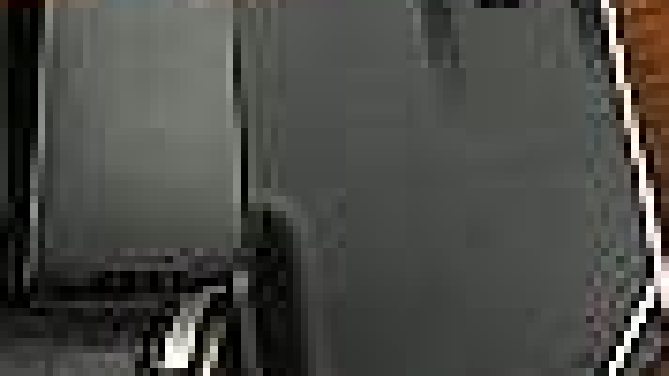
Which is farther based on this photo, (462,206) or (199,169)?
(199,169)

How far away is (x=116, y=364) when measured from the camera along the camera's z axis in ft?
1.20

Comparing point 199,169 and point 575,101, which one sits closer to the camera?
point 575,101

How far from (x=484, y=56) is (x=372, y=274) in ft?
0.48

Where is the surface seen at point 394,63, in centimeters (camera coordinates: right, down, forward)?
(3.6, -7.7, 41.9)

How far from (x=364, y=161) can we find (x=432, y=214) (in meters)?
0.05

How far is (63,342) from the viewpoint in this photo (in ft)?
1.23

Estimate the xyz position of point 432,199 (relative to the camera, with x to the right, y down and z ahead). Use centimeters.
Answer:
(5.6, 0.6, 41.3)

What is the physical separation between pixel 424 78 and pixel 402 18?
41 millimetres

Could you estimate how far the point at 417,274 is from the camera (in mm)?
414

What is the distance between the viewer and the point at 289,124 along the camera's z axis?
42.9 cm

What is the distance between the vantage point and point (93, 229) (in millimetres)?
482

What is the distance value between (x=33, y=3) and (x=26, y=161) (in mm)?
130

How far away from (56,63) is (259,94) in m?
0.19

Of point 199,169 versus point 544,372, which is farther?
point 199,169

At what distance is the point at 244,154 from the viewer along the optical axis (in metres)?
0.45

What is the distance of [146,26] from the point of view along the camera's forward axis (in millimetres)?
494

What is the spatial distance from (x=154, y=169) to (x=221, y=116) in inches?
2.50

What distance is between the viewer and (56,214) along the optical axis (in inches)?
19.29

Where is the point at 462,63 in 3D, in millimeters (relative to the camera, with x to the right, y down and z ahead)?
(75, -74, 410)

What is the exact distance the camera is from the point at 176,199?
1.532 feet
